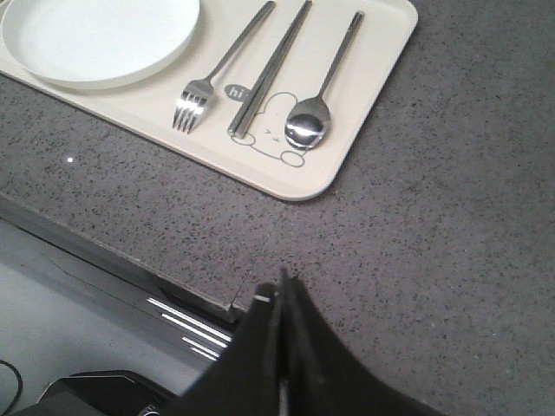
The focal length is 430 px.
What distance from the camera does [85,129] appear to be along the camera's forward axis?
1.195 feet

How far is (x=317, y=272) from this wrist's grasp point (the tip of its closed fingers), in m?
0.191

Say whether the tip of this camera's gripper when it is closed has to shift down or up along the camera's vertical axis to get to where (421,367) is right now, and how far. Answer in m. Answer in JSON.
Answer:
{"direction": "down", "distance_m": 0.076}

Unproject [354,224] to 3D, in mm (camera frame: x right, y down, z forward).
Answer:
(60, 20, 323)

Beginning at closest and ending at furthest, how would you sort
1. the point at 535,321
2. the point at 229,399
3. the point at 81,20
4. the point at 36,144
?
the point at 229,399 < the point at 535,321 < the point at 36,144 < the point at 81,20

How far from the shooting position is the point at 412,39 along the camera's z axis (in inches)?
16.69

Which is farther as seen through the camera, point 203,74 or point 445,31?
point 445,31

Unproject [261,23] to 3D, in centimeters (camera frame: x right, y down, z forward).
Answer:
(-1.3, -17.4, 43.0)

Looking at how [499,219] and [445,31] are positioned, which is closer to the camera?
[499,219]

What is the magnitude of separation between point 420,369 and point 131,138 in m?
0.280

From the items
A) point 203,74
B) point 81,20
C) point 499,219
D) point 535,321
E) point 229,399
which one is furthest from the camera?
point 81,20

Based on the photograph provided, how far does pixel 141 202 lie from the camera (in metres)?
0.330

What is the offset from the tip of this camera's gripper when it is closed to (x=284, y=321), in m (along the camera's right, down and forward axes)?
(-0.001, -0.005, -0.025)

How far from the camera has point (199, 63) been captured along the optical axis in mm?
402

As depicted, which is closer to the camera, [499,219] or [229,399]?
[229,399]

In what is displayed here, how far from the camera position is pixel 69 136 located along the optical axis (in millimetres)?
360

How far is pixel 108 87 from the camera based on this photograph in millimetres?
374

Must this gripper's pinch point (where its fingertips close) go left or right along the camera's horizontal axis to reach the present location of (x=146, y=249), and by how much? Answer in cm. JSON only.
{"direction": "left", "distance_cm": 9.6}

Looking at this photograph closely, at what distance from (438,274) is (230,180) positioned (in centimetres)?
17.0

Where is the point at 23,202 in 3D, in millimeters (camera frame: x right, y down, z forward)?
(-191, 3, 328)

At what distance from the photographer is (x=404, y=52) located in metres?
0.415

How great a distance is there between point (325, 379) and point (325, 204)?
10.39 inches

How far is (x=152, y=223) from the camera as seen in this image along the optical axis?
32.1cm

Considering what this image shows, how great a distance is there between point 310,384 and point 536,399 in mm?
267

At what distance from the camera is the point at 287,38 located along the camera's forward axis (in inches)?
16.44

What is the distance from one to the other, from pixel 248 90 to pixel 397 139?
0.139 metres

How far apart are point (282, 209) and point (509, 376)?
18.5cm
